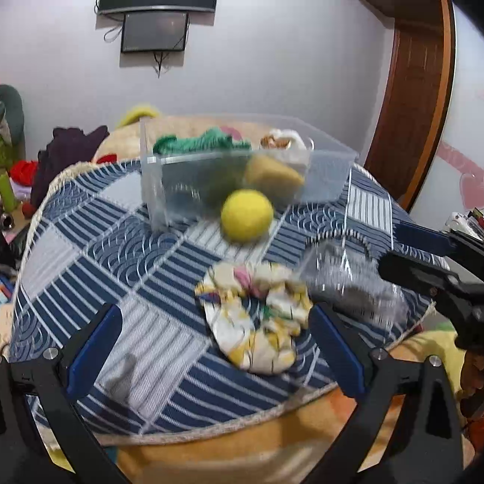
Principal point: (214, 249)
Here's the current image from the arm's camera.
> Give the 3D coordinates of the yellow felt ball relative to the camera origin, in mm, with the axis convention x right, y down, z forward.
(28, -25, 198)
